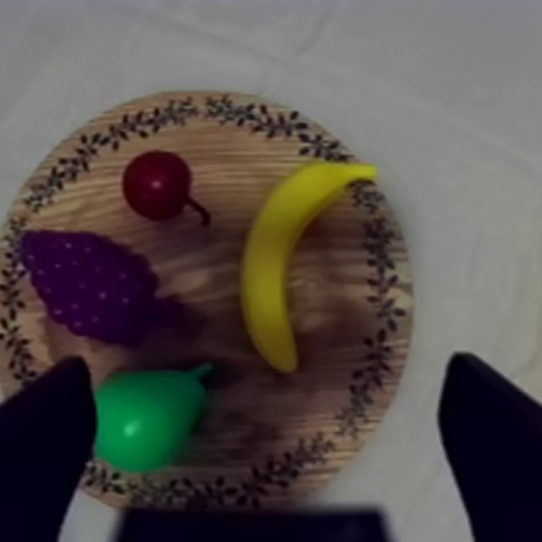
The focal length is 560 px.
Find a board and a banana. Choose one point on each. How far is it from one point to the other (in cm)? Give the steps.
Board: at (374, 216), depth ≈ 37.7 cm
Banana: at (280, 260), depth ≈ 34.7 cm
Difference across the image ≈ 7.0 cm
Depth difference = 37.7 − 34.7 = 3.0 cm
Distance = √(difference across the image² + depth difference²) = √(7.0² + 3.0²) = 7.6 cm
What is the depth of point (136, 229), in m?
0.383
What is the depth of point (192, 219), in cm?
38.5
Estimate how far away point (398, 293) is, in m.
0.371
